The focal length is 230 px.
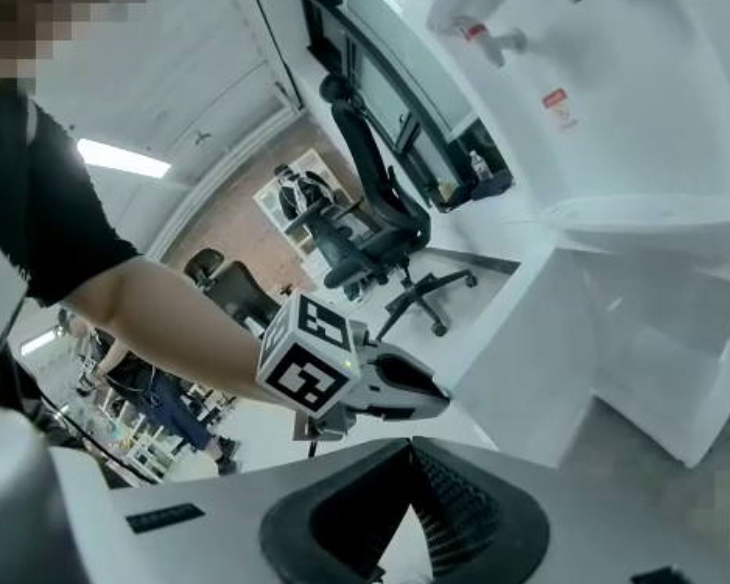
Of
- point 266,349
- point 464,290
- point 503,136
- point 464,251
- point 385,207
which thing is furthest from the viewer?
point 464,251

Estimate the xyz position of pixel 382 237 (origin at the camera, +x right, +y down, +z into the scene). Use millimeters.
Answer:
(70, -239, 1030)

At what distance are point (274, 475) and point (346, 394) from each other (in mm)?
131

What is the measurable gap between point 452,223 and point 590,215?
4.397ft

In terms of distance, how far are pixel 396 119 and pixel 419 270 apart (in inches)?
52.16

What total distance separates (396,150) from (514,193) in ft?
5.729

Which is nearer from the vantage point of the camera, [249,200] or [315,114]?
[315,114]

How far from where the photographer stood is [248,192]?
10.960ft

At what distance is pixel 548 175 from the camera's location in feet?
0.748

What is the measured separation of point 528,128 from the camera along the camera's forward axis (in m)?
0.212

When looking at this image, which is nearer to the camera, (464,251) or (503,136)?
(503,136)

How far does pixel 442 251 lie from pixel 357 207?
2.758 ft

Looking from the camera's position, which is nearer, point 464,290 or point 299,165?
point 464,290

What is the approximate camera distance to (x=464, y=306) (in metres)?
1.116

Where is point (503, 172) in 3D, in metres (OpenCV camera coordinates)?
(0.713, -0.677, 1.082)

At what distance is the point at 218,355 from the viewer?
21.7 cm

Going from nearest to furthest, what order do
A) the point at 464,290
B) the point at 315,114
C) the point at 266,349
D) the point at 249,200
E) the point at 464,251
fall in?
1. the point at 266,349
2. the point at 464,290
3. the point at 464,251
4. the point at 315,114
5. the point at 249,200

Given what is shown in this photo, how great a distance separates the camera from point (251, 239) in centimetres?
350.6

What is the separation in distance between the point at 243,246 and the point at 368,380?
3882 millimetres

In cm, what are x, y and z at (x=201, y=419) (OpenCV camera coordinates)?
(-242.9, 171.3, 286.0)

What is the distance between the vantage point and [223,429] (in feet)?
8.008

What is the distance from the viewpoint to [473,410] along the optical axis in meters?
0.225

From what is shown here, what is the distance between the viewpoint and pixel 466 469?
0.206 feet
